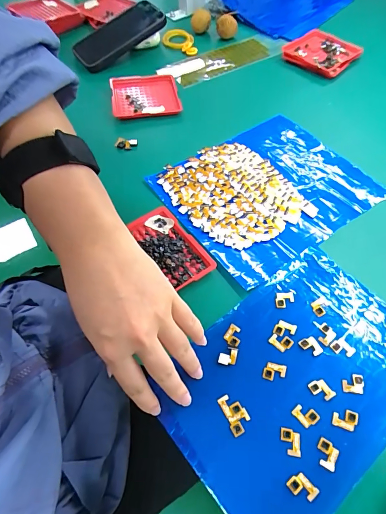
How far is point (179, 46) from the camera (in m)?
0.573
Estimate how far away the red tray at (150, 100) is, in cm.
49.2
